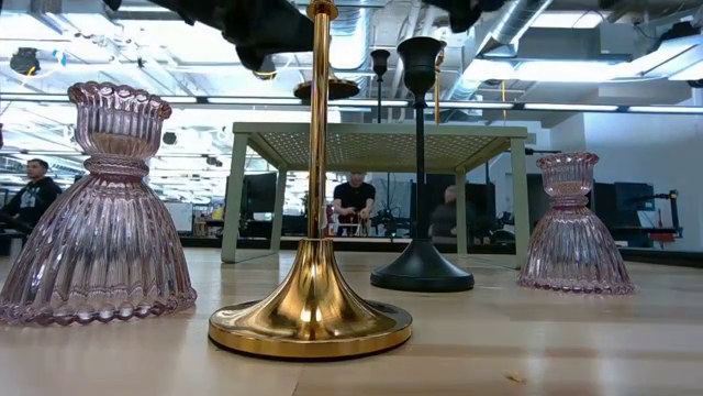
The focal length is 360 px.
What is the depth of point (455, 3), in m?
0.36
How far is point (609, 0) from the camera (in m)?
0.35
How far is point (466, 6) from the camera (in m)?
0.37
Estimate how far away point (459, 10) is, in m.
0.37
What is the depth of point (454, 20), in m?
0.44
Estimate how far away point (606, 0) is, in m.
0.36
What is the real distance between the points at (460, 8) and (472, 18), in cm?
4.9
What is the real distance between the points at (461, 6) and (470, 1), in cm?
4.1
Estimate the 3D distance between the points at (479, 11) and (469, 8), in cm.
1.5
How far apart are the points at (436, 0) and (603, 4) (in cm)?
16.8
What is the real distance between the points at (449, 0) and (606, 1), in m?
0.15
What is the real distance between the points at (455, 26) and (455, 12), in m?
0.04
